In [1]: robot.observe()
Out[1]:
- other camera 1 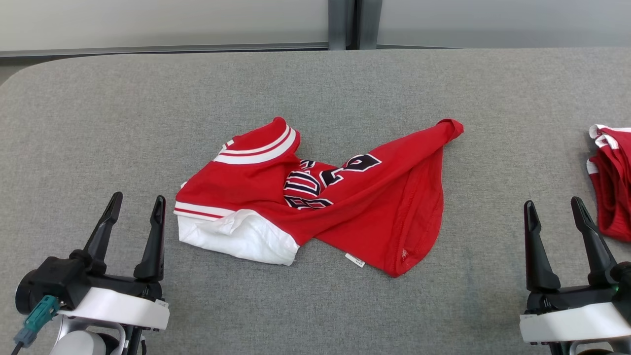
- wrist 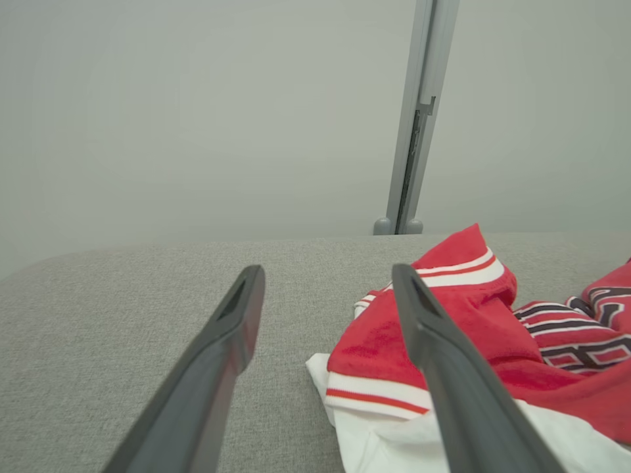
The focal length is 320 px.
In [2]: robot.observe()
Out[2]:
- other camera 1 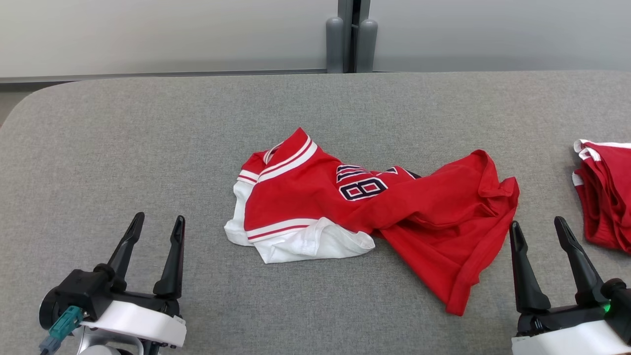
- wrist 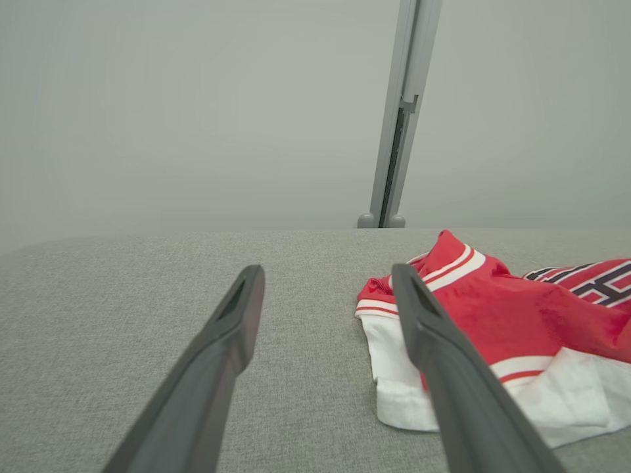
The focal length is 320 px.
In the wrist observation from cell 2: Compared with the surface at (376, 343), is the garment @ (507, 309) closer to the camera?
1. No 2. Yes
2. Yes
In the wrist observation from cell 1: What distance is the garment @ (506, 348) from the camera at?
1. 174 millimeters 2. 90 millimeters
1. 174 millimeters
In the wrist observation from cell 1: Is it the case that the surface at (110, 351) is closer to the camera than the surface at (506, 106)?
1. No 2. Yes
2. Yes
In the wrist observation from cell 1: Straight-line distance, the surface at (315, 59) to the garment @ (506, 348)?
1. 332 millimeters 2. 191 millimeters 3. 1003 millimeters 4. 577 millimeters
4. 577 millimeters
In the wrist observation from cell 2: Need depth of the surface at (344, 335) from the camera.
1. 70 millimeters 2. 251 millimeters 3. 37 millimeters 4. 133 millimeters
2. 251 millimeters
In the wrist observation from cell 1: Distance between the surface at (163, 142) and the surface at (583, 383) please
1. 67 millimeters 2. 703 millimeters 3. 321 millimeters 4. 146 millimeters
2. 703 millimeters
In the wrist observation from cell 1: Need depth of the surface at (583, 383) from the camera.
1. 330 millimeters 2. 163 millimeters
2. 163 millimeters
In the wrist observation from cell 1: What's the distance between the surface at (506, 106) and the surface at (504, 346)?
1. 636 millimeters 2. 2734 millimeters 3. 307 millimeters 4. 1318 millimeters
1. 636 millimeters
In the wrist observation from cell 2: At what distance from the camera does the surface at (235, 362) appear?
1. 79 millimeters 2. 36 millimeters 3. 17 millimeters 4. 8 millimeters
1. 79 millimeters
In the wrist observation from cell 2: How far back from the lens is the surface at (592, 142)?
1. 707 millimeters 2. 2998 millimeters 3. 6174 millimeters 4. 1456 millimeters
1. 707 millimeters
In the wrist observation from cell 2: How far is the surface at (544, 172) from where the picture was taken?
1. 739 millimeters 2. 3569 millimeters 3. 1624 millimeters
1. 739 millimeters
